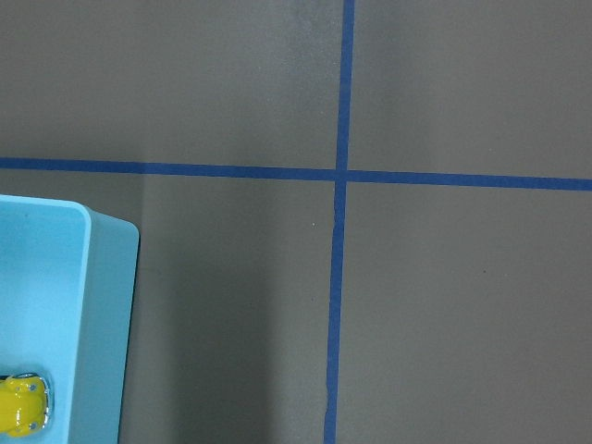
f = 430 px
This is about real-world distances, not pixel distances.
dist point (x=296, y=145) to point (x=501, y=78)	7.5 inches
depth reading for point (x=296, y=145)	15.0 inches
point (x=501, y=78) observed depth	14.8 inches
